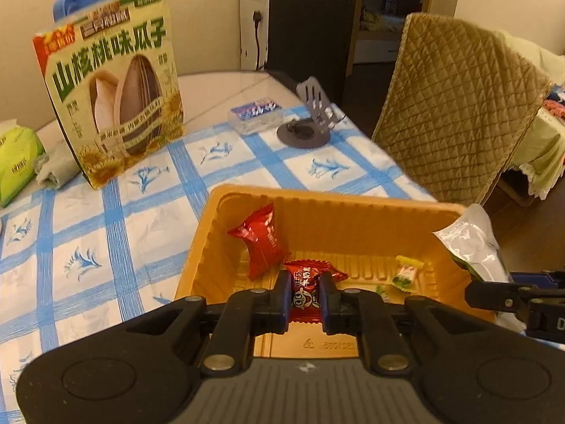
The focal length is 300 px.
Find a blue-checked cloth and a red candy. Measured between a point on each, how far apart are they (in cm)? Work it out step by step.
Blue-checked cloth: at (85, 259), depth ~ 28.2 cm
Red candy: at (255, 230), depth ~ 27.4 cm
Gap across the image ~ 22.3 cm
Depth gap = 28.2 - 27.4 = 0.8 cm
Straight-line distance = sqrt(gap across the image**2 + depth gap**2) = sqrt(22.3**2 + 0.8**2) = 22.3 cm
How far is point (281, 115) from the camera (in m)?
0.49
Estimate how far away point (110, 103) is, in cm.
31.8
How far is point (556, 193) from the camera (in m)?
1.72
